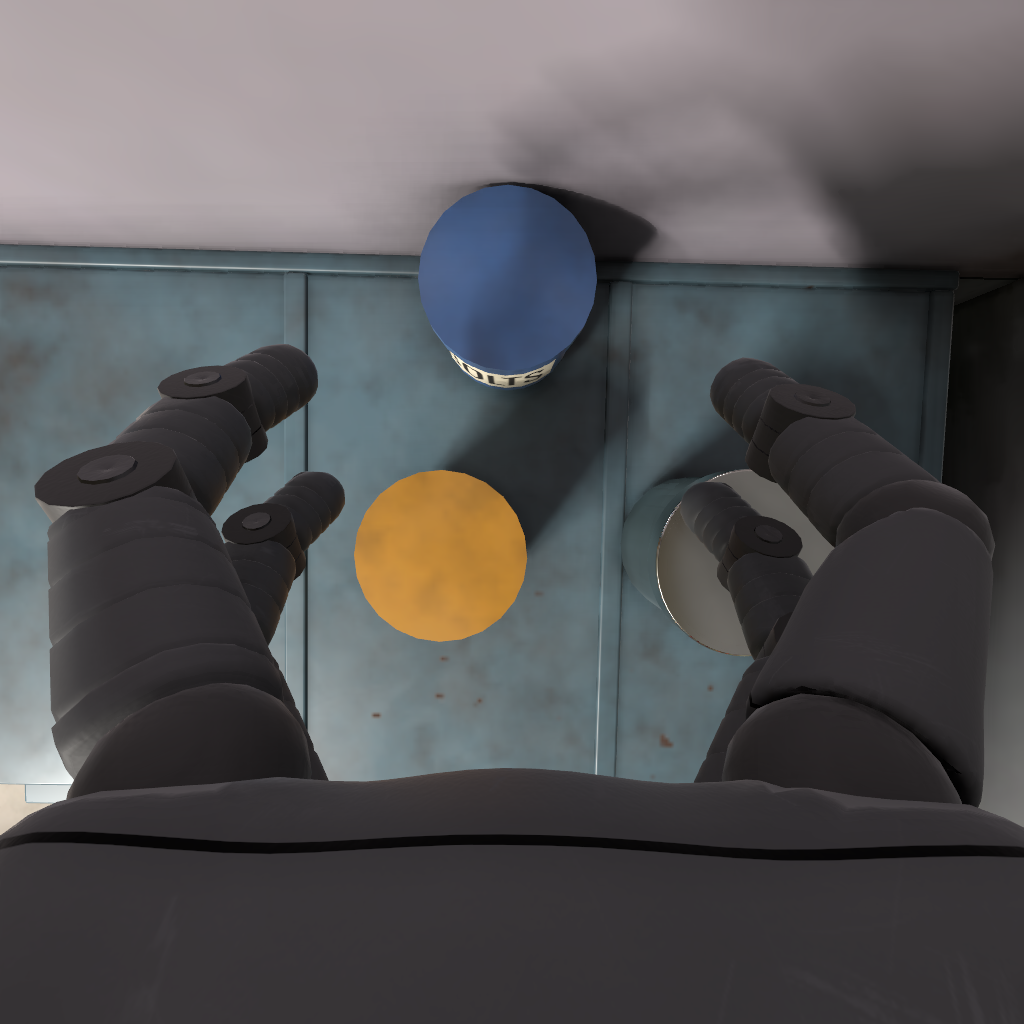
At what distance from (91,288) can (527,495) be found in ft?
0.795

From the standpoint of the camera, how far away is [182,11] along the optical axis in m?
0.121

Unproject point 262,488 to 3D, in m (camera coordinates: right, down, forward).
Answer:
(-0.128, -0.012, 0.253)

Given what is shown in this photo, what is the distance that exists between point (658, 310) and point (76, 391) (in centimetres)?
29.8

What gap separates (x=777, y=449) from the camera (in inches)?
3.81

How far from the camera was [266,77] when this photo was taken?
0.140 meters

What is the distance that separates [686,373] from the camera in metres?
0.253

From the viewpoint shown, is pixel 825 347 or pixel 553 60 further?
pixel 825 347

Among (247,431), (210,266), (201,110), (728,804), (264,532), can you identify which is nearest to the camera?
(728,804)

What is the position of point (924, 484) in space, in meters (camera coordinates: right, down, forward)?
(0.062, -0.004, 0.075)

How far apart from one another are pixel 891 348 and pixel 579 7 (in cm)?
22.7

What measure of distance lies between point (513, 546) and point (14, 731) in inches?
11.36

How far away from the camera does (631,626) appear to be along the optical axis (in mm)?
259

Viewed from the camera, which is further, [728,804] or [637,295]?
[637,295]

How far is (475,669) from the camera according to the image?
26.0cm

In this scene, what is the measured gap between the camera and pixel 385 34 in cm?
12.6

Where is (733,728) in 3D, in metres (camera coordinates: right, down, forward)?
(0.038, 0.038, 0.085)

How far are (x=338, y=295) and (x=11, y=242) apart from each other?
0.162 m

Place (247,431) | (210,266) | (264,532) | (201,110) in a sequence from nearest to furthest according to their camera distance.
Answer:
(247,431) → (264,532) → (201,110) → (210,266)

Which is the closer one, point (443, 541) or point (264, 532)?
point (264, 532)

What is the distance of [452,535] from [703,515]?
0.315 feet

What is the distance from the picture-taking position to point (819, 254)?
23.7cm

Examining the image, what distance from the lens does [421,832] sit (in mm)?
32
